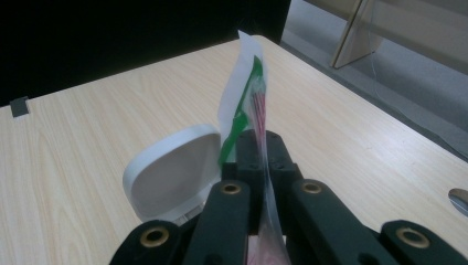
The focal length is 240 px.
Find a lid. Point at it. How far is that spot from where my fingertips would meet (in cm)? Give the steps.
Where the fingertips would meet: pixel (252, 146), depth ≈ 11.2 cm
Lid: pixel (171, 173), depth ≈ 15.2 cm
Ahead = object depth − fingertip depth = 15.2 − 11.2 = 4.0 cm
Right of the fingertips ≈ -4.8 cm
Down from the fingertips ≈ 2.0 cm
Straight-line distance = √(ahead² + right² + down²) = √(4.0² + (-4.8)² + 2.0²) = 6.6 cm
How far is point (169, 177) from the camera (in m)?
0.153
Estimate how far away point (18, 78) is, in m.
0.568
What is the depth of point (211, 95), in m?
0.448
